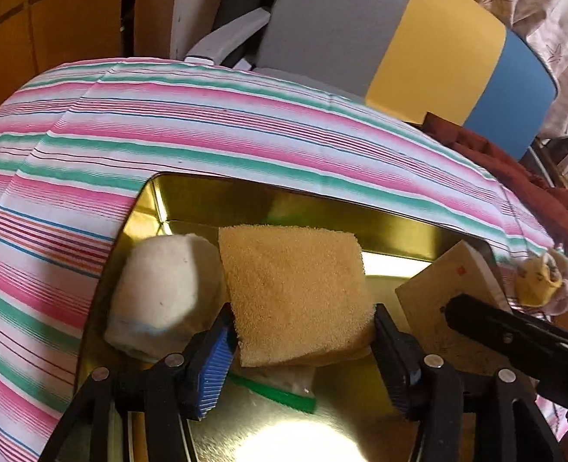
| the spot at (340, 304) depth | 10.5 cm |
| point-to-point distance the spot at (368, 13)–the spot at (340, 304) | 85.6 cm |
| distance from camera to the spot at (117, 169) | 19.9 cm |
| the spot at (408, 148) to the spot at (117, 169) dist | 33.5 cm |
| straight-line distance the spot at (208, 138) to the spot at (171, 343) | 19.2 cm |
